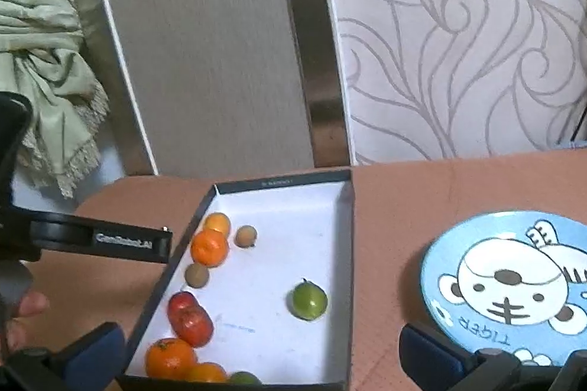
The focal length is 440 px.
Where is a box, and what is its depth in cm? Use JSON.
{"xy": [303, 217], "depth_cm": 50.9}
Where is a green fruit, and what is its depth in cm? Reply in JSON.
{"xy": [310, 303], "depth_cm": 35.7}
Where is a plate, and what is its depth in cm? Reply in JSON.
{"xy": [540, 286], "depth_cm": 33.1}
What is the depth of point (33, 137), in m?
0.577
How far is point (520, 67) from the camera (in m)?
0.570
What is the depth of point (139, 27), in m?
0.616
